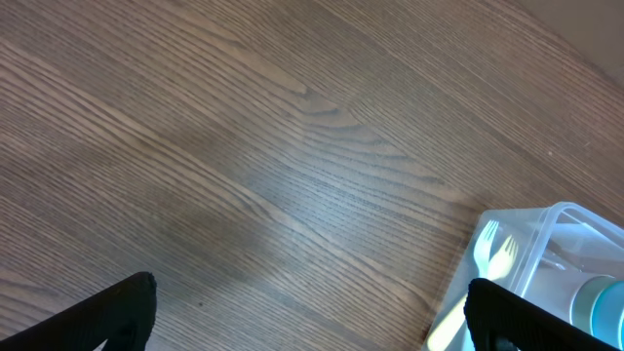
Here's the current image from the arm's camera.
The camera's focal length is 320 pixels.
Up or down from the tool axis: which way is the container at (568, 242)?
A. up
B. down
B
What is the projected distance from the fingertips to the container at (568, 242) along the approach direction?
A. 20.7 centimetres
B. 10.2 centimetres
A
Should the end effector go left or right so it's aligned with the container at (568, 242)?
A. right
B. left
A
